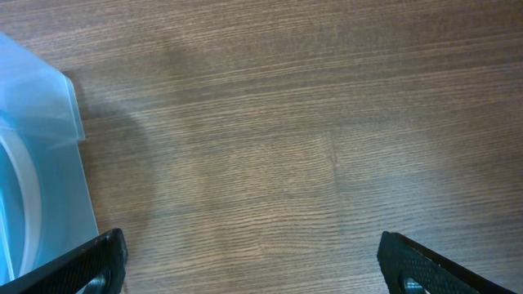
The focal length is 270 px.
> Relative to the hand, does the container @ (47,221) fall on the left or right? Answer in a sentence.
Aligning the TCP with the container @ (47,221) requires a shift to the left.
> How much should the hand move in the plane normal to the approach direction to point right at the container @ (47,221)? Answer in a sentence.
It's 14.2 cm to the left and 4.8 cm down in the gripper's frame.
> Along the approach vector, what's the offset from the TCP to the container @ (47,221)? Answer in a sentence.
Moving straight along its axis, the tool tip reaches the level of the container @ (47,221) after 6.6 cm.
